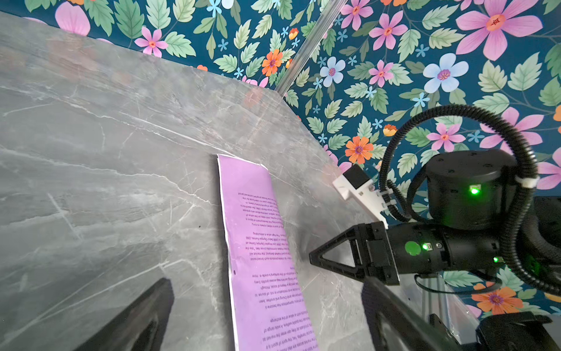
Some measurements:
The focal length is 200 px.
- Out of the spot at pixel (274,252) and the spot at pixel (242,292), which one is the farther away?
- the spot at pixel (274,252)
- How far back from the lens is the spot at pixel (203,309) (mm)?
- roughly 192mm
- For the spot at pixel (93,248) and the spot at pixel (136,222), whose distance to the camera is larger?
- the spot at pixel (136,222)
